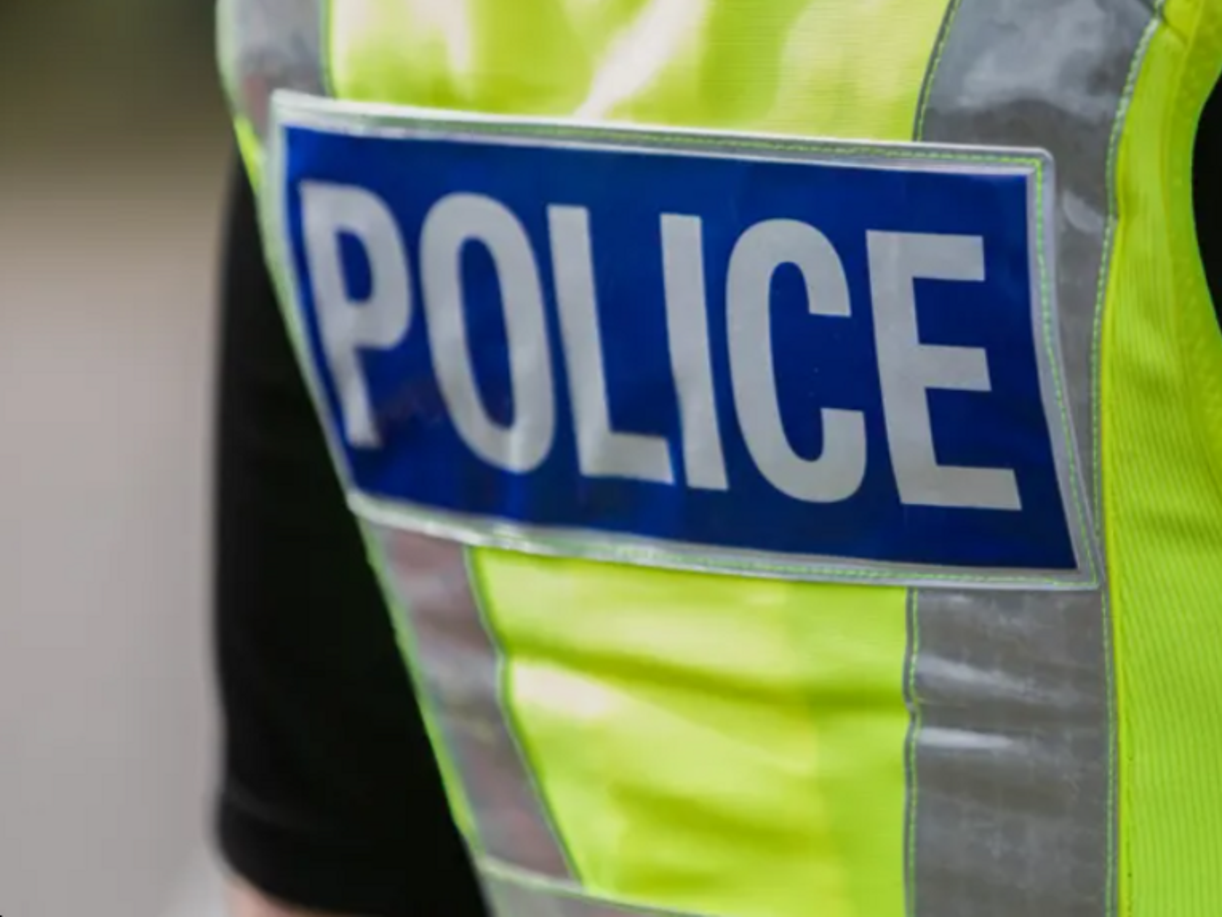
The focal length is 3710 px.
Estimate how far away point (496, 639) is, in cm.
105.8
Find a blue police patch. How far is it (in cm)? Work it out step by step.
Pixel: (685, 346)
Endpoints: (272, 264), (1069, 426)
Apparent size = √((1069 − 272)² + (426 − 264)²) = 813 px
Physical size ≈ 21.5 cm
Depth = focal length × physical size / apparent size = 3710 × 21.5 / 813 = 98.1 cm
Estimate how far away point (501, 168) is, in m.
0.998
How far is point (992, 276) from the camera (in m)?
0.935
